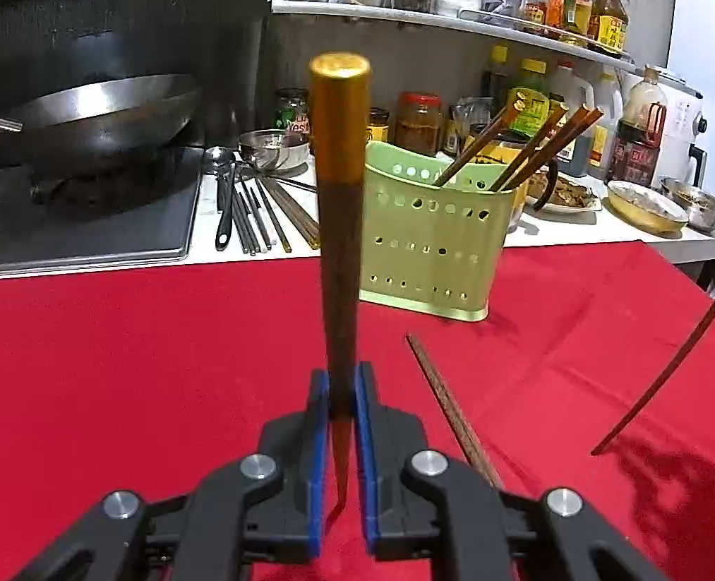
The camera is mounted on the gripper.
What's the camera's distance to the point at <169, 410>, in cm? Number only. 28
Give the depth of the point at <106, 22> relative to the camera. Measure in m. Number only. 0.58
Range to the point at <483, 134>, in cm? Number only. 31
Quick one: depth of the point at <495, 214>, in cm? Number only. 35
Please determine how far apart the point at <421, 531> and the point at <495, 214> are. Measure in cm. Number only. 32
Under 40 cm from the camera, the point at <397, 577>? yes
